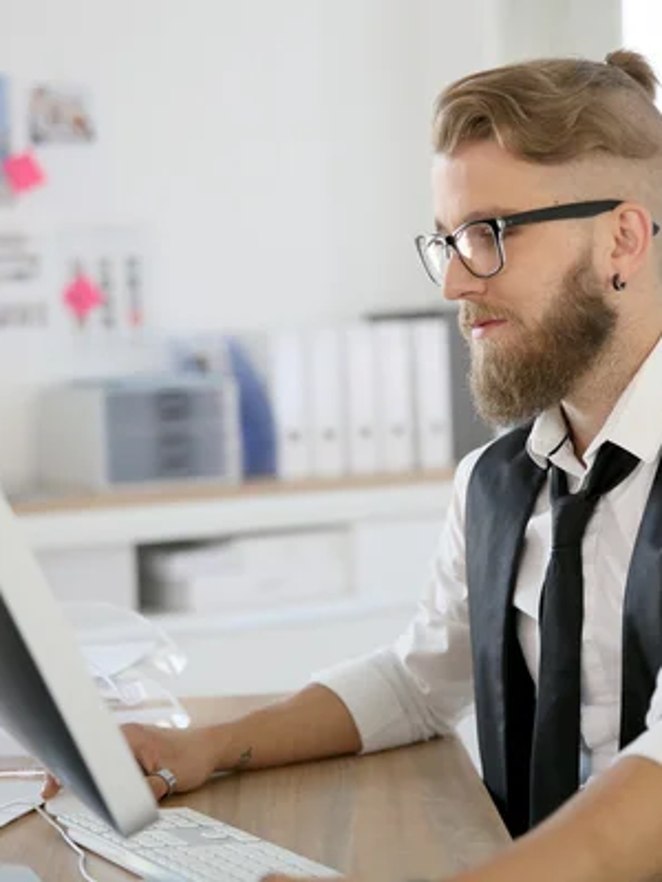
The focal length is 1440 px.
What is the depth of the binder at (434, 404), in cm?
335.7
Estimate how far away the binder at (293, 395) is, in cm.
328.5
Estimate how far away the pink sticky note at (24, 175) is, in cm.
336.9
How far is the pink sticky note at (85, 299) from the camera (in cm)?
342.4
